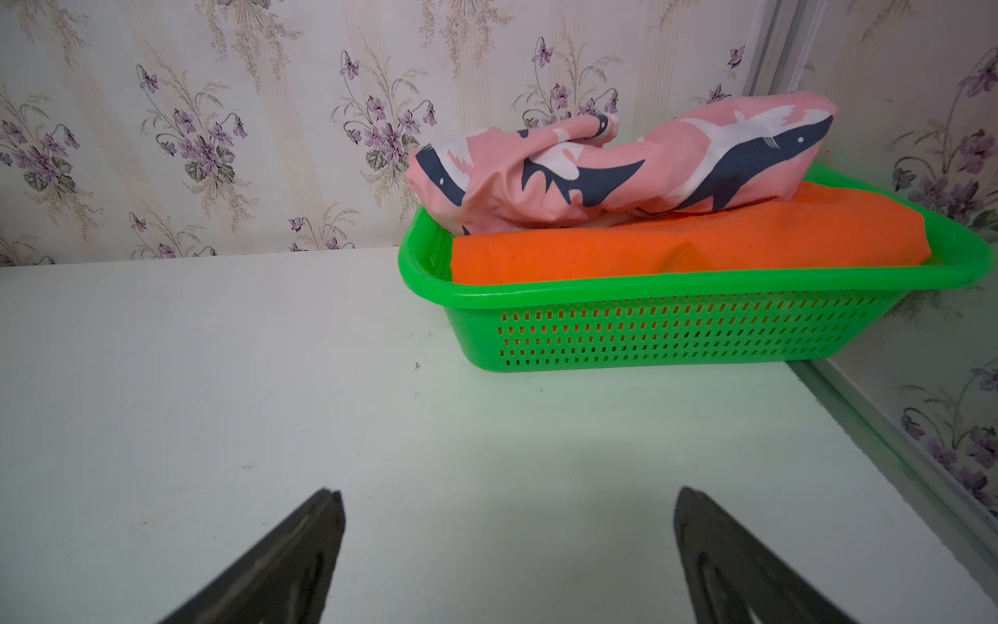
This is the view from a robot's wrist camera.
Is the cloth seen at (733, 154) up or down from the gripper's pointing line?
Up.
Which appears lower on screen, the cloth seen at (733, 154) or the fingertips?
The fingertips.
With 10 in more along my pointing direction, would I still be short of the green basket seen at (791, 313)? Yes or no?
No.
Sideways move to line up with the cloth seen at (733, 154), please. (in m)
Right 0.17 m.
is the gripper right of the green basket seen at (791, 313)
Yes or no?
No.
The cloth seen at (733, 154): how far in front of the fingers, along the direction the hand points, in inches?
~9 in.
